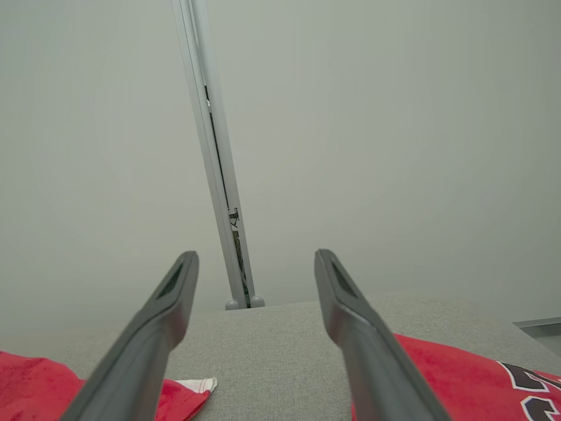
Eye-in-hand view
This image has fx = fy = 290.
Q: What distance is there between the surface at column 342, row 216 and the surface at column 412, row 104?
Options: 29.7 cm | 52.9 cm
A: 29.7 cm
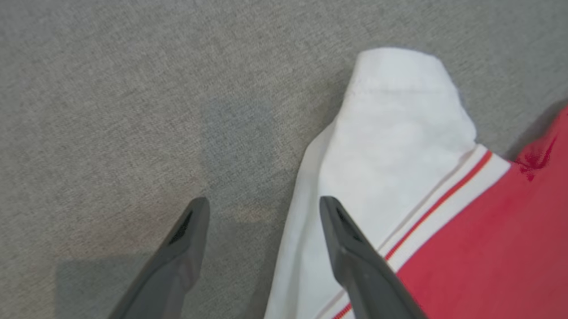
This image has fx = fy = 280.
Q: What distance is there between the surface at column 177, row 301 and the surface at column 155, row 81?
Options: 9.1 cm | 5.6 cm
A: 9.1 cm
